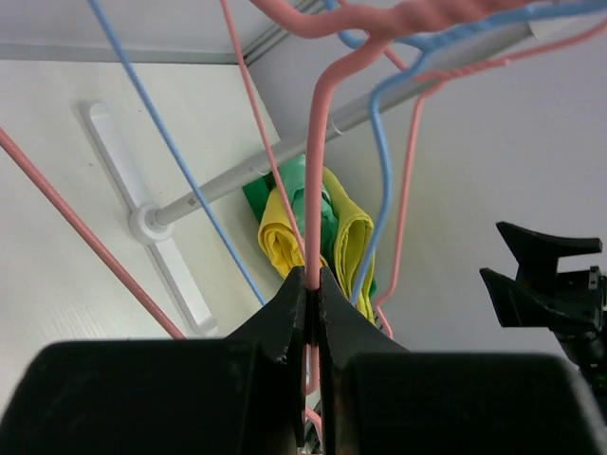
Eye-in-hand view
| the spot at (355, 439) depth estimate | 3 cm. |
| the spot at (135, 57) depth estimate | 62 cm. |
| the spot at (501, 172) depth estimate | 74 cm. |
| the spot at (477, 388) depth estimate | 3 cm. |
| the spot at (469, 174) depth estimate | 76 cm. |
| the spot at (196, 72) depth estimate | 73 cm. |
